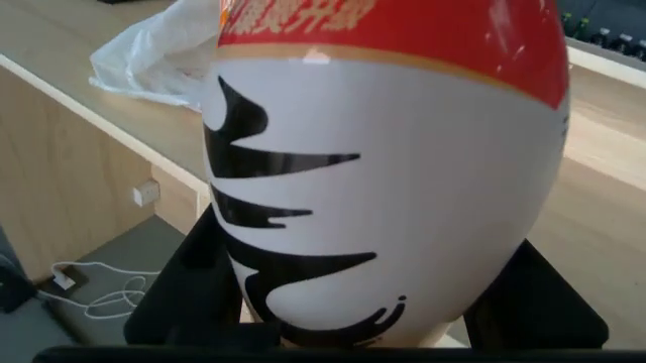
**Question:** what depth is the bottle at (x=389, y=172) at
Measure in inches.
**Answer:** around 2.2 inches

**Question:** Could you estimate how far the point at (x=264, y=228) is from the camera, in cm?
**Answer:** around 6.6 centimeters

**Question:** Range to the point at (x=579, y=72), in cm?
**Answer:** around 52.3 centimeters

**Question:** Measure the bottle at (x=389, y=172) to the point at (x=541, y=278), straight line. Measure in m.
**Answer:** around 0.050 meters

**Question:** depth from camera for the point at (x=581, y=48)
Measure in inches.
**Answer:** around 17.4 inches

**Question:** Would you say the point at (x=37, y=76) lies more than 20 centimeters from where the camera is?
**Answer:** yes

